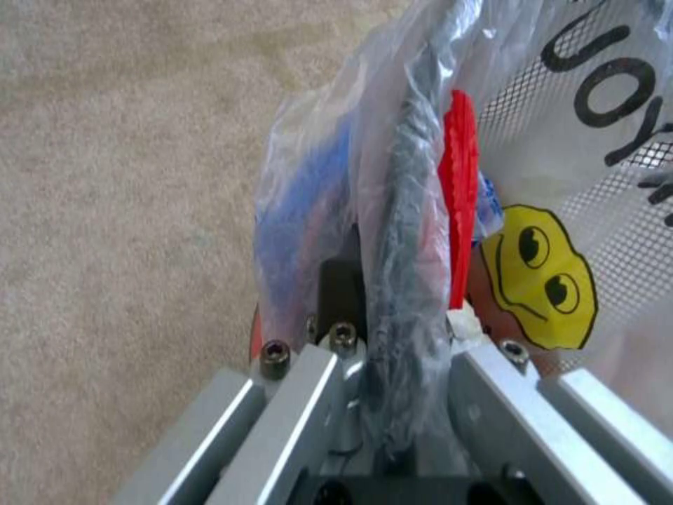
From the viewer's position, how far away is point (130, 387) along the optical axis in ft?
1.247

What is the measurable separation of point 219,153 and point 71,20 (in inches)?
10.78

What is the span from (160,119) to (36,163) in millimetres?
157

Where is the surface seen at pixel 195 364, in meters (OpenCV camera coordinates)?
(-0.170, 0.103, 0.412)

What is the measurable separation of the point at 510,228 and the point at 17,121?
57.7cm

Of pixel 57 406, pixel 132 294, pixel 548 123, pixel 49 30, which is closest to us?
pixel 548 123

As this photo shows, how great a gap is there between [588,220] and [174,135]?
0.517 meters

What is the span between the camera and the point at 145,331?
1.329 feet

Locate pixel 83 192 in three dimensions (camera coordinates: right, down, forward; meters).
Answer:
(-0.323, -0.056, 0.436)

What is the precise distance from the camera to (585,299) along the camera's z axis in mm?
198

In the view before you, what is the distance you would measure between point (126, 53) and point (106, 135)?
0.130 meters

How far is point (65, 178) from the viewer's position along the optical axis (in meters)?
0.433

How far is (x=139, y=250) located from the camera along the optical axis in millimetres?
435

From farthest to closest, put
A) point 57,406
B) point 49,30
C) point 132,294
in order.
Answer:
point 49,30 → point 132,294 → point 57,406

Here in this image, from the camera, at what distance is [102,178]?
1.478 ft

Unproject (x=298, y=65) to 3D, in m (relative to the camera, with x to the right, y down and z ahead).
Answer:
(-0.074, -0.272, 0.673)

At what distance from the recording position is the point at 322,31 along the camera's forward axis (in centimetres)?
74.0

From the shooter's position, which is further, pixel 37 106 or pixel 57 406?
pixel 37 106

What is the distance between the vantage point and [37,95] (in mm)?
461

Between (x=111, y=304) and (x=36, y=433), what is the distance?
11.4 centimetres

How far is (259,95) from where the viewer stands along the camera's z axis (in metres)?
0.607

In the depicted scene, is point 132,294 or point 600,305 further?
point 132,294

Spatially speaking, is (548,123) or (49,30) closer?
(548,123)
